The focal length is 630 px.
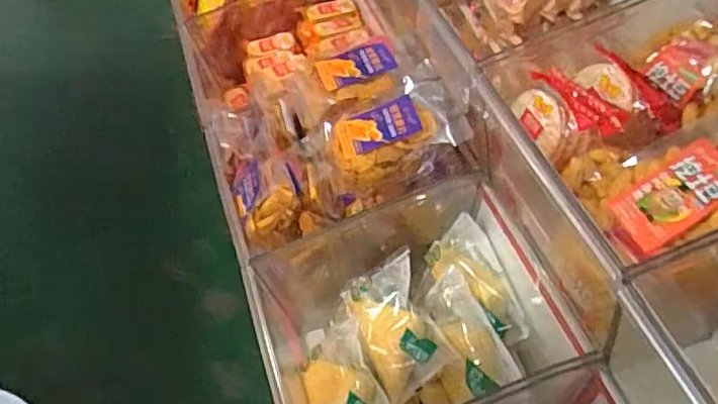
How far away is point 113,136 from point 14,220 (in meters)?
0.42

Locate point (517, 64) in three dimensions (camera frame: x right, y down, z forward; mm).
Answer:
(148, -129, 591)

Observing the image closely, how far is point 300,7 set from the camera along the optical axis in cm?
101.8

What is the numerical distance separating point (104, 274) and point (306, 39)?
1.28 m

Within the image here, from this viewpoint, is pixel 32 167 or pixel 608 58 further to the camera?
pixel 32 167

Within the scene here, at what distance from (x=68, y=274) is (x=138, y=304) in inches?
10.39

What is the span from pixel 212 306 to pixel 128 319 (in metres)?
0.31

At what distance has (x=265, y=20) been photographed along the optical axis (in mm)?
1041

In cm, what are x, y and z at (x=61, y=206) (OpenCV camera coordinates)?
(-95.0, 1.5, 201.6)

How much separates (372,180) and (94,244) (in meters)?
1.55

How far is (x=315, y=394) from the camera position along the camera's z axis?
0.71 m

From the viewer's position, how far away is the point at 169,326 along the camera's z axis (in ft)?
6.01

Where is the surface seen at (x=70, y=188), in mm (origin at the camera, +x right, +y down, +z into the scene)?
(-927, -44, 2029)

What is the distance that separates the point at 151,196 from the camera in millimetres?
1972

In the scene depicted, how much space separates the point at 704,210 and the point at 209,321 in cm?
147.5

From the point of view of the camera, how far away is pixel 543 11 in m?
0.76

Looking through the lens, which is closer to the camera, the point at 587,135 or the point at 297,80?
the point at 587,135

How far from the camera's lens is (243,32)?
1054mm

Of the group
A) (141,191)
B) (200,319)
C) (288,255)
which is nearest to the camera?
(288,255)

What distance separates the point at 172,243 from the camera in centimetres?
185.8

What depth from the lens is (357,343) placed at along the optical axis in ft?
2.36

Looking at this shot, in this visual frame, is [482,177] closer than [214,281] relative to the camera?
Yes

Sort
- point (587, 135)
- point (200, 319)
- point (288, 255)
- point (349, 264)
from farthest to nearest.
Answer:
point (200, 319) > point (349, 264) > point (288, 255) > point (587, 135)
